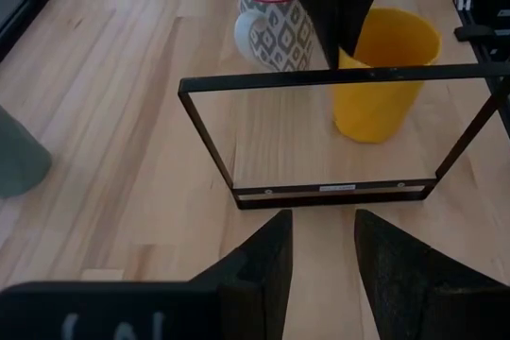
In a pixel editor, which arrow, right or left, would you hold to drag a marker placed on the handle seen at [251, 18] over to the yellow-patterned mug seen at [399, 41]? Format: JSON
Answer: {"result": "right"}
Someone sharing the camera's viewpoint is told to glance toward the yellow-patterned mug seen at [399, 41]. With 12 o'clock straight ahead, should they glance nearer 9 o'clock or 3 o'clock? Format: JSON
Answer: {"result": "3 o'clock"}
